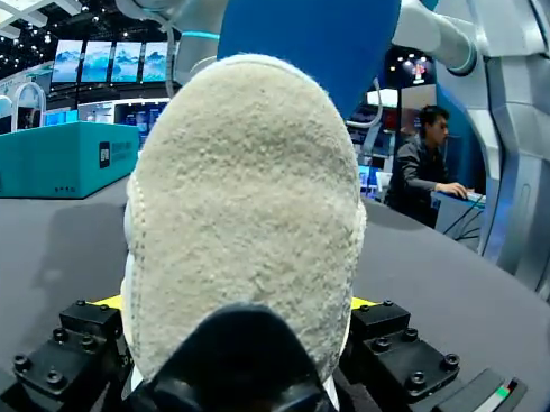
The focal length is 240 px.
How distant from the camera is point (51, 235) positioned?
182 mm

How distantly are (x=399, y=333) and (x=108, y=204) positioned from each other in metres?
0.399

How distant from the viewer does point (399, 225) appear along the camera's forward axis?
1.167 ft

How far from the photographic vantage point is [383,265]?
22.2 centimetres

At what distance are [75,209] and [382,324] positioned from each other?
15.77 inches

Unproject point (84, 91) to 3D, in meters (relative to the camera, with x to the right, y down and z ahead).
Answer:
(-4.152, -2.630, 3.572)

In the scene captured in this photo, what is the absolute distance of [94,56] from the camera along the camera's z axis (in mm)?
3380

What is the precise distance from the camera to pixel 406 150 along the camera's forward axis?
132.8 cm

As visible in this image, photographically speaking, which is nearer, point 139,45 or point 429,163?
point 429,163

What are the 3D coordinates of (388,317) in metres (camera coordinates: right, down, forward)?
(0.043, 0.040, 0.073)

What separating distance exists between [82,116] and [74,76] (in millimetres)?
1037

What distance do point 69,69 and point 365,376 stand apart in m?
6.404

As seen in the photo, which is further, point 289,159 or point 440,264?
point 440,264

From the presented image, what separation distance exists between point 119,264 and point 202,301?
6.74 inches

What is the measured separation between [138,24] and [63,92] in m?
2.360

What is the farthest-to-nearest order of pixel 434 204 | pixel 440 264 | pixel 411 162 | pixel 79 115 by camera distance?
pixel 79 115
pixel 411 162
pixel 434 204
pixel 440 264

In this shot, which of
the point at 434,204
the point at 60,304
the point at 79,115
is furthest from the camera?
the point at 79,115

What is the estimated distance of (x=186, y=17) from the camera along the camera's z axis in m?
0.214

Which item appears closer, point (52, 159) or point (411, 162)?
point (52, 159)

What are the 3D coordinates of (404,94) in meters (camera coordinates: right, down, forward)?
(2.695, -2.210, 3.919)

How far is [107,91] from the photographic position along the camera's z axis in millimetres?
3814

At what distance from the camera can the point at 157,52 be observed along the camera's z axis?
3983 millimetres

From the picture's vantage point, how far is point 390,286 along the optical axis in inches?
7.24
